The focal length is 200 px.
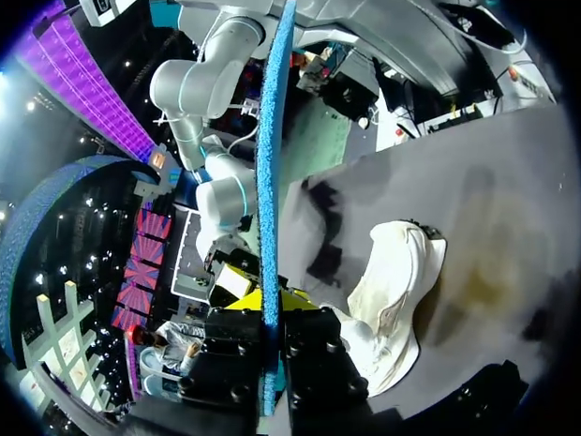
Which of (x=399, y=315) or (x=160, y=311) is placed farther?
(x=160, y=311)

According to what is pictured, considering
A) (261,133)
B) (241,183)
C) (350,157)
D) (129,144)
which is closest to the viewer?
(261,133)

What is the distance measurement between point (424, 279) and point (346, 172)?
395 mm

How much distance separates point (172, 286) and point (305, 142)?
582.9 centimetres

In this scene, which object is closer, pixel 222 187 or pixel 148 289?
pixel 222 187

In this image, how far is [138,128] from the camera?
3863 millimetres

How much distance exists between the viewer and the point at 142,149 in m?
4.401

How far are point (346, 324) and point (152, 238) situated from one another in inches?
263.36

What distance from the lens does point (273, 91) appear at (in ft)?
0.200

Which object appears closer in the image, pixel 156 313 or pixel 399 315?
pixel 399 315

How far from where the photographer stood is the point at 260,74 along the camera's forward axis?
421.2cm

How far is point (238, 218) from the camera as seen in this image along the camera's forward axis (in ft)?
1.438

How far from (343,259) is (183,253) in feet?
20.947

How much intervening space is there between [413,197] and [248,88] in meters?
5.653

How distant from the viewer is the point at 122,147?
360.8cm

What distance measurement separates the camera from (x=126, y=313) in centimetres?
433.3

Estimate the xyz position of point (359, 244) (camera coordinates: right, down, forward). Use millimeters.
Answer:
(156, 59, 428)

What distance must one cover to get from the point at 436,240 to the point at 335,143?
228.0cm

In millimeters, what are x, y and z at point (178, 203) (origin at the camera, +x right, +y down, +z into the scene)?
(-3557, -451, 5598)

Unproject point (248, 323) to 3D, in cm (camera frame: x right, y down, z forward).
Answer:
(-1.8, 4.6, 7.6)

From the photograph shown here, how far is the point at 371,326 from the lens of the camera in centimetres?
19.7

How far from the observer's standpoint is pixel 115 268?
4382mm

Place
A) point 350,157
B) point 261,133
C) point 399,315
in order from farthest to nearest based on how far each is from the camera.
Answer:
point 350,157, point 399,315, point 261,133
